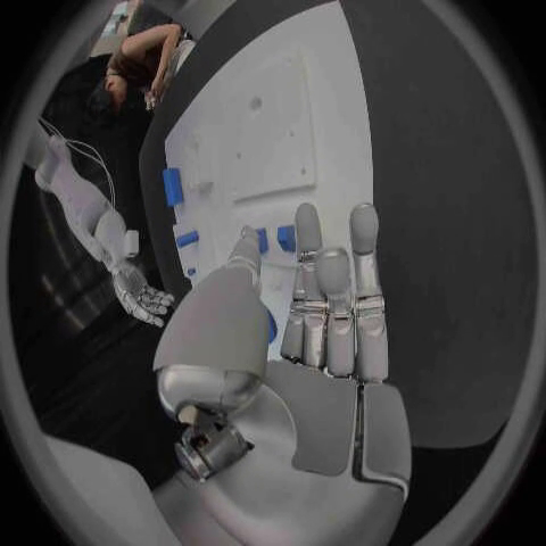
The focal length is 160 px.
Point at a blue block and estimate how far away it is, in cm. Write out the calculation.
Pixel: (171, 176)
Edges: (170, 169), (176, 204)
Span in the image = √((176 − 170)² + (204 − 169)²) = 36 px
True span ≈ 5.9 cm
Distance from the camera = focal length × true span / span in the image = 160 × 5.9 / 36 = 26.2 cm
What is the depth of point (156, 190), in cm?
39.7
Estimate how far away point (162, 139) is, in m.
0.29
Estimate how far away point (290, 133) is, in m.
0.13
